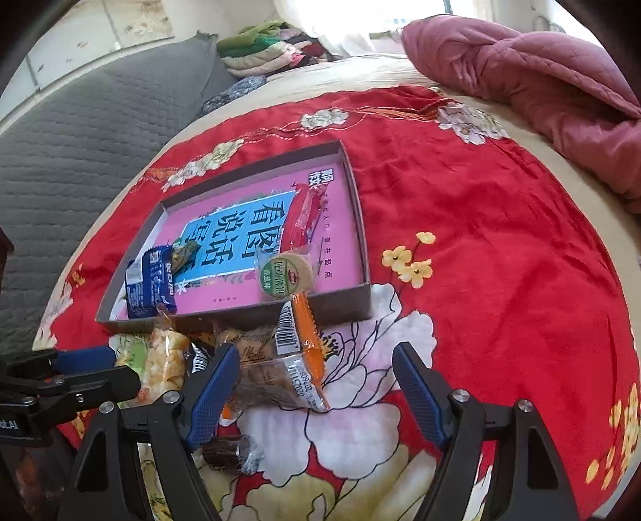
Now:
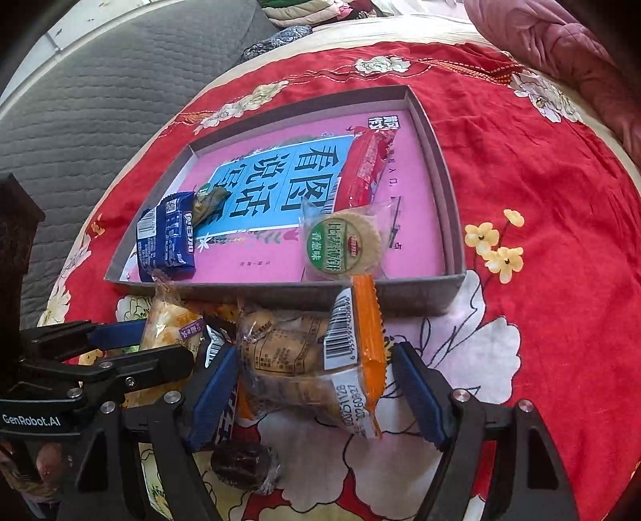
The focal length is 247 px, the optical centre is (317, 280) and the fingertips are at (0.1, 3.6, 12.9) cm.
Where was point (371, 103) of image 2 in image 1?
[312, 160]
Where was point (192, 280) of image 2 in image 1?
[176, 314]
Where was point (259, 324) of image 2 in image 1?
[230, 336]
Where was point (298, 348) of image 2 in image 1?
[259, 345]
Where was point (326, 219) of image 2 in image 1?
[272, 259]
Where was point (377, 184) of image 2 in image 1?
[313, 230]
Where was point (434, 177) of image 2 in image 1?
[356, 217]
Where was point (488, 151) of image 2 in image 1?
[404, 188]
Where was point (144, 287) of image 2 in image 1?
[132, 323]
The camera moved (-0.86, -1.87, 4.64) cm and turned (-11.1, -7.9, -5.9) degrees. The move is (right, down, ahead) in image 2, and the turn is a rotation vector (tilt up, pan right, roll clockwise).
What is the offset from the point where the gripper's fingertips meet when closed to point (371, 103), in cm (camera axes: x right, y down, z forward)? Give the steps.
In image 1: (312, 160)
Lens distortion: too large to triangulate
Estimated depth ≈ 20.9 cm
Right of the camera ≈ 5.8 cm
Down from the camera ≈ -18.9 cm
Offset = (right, down, depth) - fingertips = (5.8, -18.9, 20.9) - (0.1, 3.6, 12.9) = (5.7, -22.5, 8.0) cm
Between the fingers? no
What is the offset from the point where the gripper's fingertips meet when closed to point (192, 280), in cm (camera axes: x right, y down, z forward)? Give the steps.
In image 1: (176, 314)
Lens distortion: too large to triangulate
Estimated depth ≈ 17.6 cm
Right of the camera ≈ -9.9 cm
Down from the camera ≈ 0.0 cm
Offset = (right, down, depth) - fingertips = (-9.9, 0.0, 17.6) - (0.1, 3.6, 12.9) = (-10.0, -3.6, 4.7) cm
Between the fingers? no
